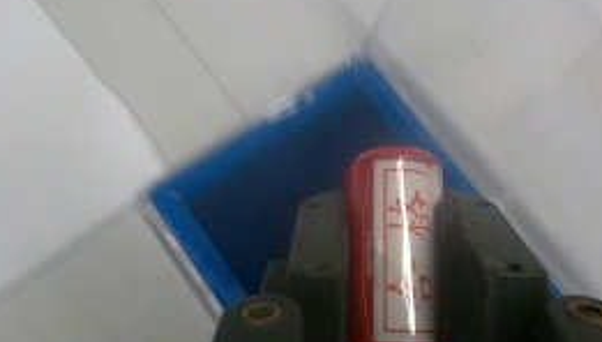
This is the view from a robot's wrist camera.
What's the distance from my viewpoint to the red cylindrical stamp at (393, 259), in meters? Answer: 0.087 m
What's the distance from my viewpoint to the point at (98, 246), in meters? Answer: 0.164 m
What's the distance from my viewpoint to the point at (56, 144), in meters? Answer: 0.176 m
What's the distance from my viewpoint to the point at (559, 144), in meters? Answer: 0.174 m
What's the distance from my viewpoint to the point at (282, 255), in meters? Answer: 0.147 m
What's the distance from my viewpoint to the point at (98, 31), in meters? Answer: 0.193 m
